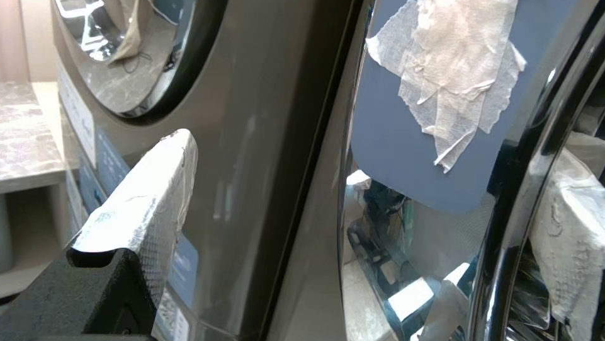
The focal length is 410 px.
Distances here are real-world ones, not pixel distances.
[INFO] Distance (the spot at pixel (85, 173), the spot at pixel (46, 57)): 79cm
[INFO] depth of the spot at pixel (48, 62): 126cm
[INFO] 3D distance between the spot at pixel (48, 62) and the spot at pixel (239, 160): 122cm
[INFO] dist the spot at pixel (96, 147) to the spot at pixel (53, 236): 85cm
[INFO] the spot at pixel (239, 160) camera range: 34cm
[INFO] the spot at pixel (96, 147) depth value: 59cm
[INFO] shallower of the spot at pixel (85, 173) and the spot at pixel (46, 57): The spot at pixel (85, 173)
